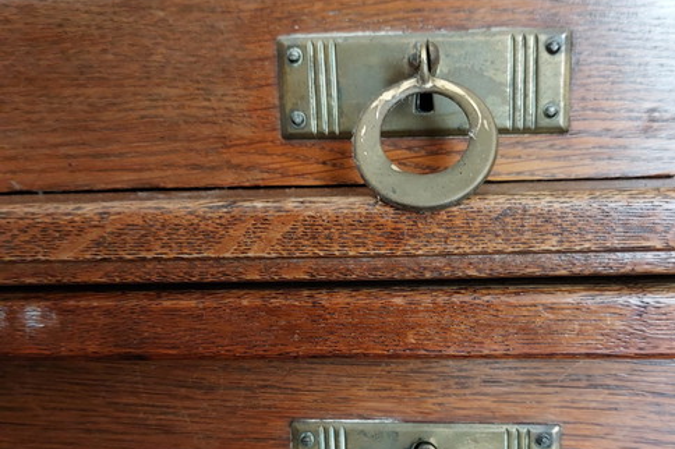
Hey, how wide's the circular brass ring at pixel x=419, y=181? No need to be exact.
Best guess: 0.04 metres.
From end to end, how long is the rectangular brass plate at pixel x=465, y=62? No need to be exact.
0.08 metres or so.
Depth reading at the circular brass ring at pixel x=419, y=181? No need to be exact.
Estimated at 0.34 metres.
